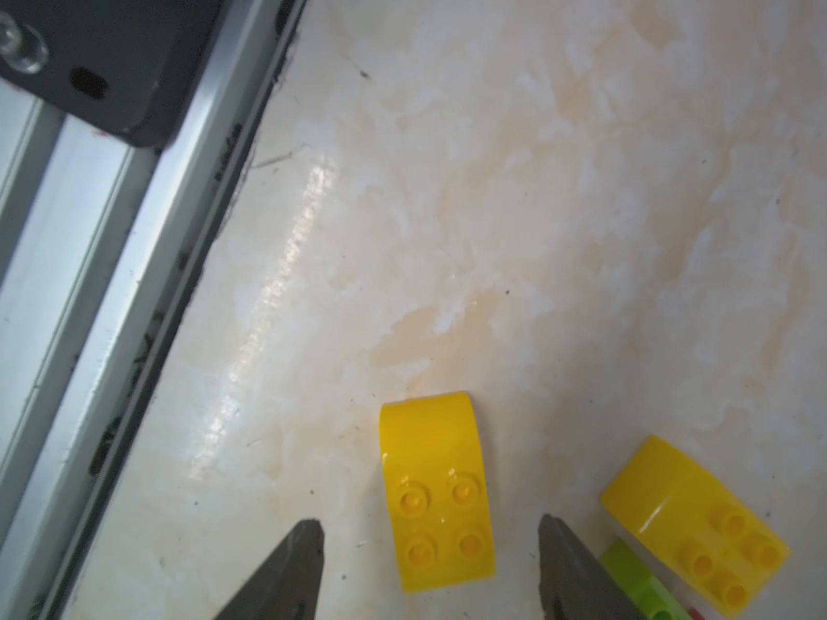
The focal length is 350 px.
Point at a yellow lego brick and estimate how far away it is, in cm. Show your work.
Location: (437, 494)
Endpoints: (387, 499), (485, 484)
Apparent size = √((485 - 387)² + (499 - 484)²) = 99 px
True size ≈ 3.0 cm
Depth = focal length × true size / apparent size = 350 × 3.0 / 99 = 10.6 cm
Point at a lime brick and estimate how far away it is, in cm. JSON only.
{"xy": [636, 580], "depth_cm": 12.0}
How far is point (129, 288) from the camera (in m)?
0.117
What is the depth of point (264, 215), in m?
0.121
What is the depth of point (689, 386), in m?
0.132
